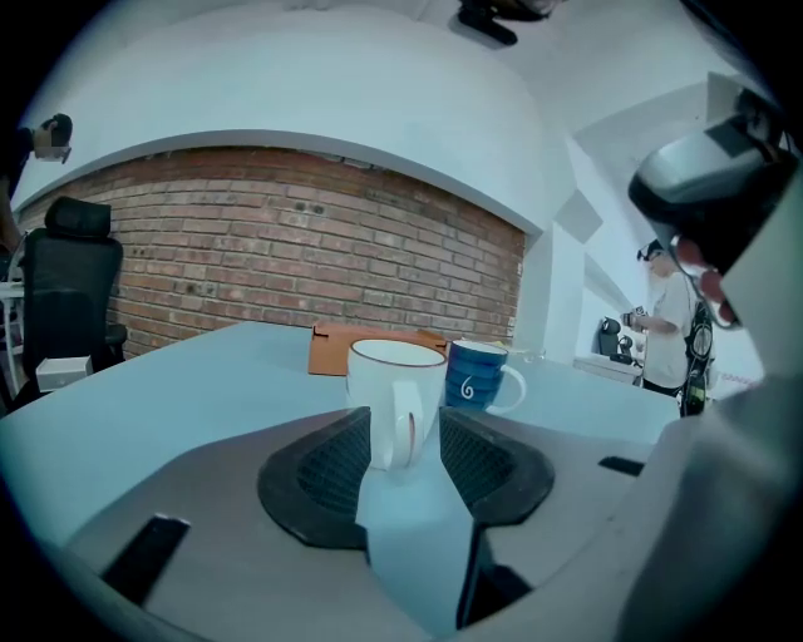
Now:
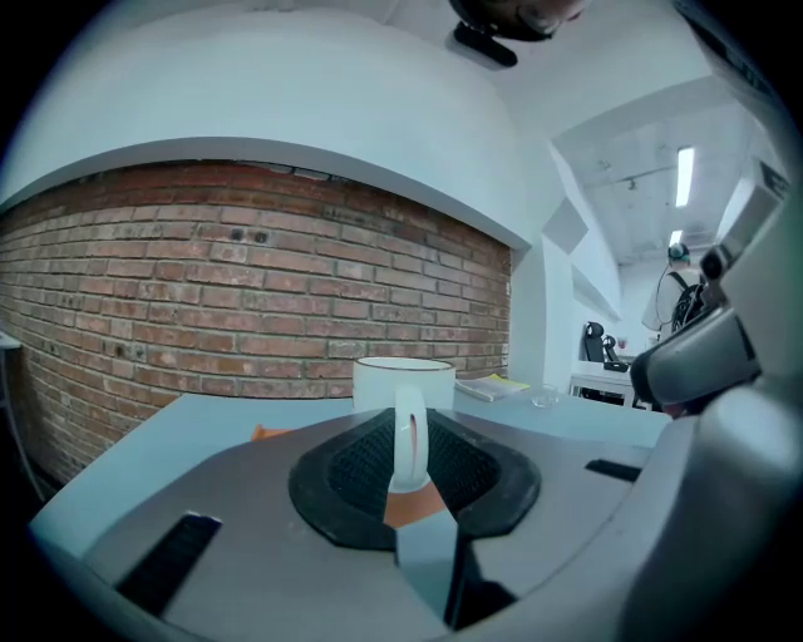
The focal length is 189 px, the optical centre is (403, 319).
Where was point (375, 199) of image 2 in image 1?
[407, 185]
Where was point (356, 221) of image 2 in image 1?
[391, 202]
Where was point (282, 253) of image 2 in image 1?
[334, 223]
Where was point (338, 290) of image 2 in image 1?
[374, 253]
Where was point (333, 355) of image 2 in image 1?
[366, 301]
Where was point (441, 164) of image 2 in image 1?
[461, 158]
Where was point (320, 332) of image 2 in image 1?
[359, 283]
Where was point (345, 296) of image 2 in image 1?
[380, 258]
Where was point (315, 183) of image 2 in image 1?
[360, 170]
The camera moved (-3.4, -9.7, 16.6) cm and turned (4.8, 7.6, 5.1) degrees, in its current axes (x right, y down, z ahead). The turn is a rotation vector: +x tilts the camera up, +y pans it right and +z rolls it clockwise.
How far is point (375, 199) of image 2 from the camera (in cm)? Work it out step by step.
Same point in image 1: (407, 185)
Lens distortion: too large to triangulate
Estimated depth ≈ 57.4 cm
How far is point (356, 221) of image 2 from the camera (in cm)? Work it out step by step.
Same point in image 1: (391, 202)
Lens distortion: too large to triangulate
Estimated depth ≈ 54.7 cm
